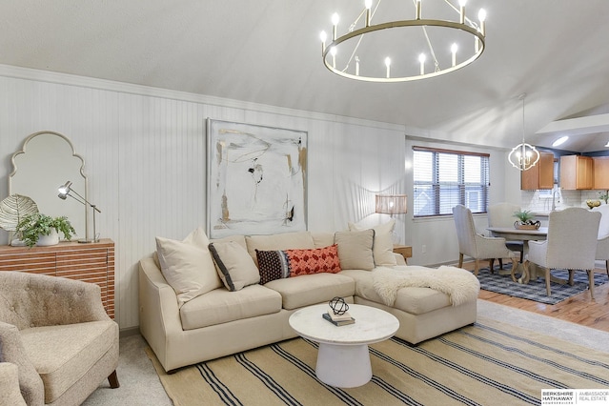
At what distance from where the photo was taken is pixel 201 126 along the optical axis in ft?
12.4

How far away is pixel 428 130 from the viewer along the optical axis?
5.83 metres

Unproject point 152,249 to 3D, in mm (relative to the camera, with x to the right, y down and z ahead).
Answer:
(-1444, 440, 3517)

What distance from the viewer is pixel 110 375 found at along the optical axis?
2.42 m

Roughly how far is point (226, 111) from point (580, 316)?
4.29 meters

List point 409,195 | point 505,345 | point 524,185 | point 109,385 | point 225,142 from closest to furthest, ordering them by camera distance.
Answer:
point 109,385, point 505,345, point 225,142, point 409,195, point 524,185

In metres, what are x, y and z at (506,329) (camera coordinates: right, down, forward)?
(1.91, 1.20, 3.49)

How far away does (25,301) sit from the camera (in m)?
2.28

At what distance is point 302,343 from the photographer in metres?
3.19

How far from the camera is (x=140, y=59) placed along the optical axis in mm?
3099

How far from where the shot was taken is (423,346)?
3.10m

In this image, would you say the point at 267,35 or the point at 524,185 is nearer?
the point at 267,35

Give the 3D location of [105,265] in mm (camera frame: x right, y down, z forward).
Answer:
(-1570, 492, 2910)

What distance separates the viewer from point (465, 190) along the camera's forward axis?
6.84 m

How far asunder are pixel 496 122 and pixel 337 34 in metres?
4.06

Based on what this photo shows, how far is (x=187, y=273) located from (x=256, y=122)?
192cm

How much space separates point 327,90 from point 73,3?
8.15ft

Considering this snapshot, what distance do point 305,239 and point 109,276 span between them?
1989 millimetres

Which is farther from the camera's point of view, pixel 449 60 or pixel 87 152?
pixel 449 60

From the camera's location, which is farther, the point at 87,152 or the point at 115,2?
the point at 87,152

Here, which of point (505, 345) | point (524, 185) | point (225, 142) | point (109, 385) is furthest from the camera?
point (524, 185)

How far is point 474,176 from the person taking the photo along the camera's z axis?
23.0 feet

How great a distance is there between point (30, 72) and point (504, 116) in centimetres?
631
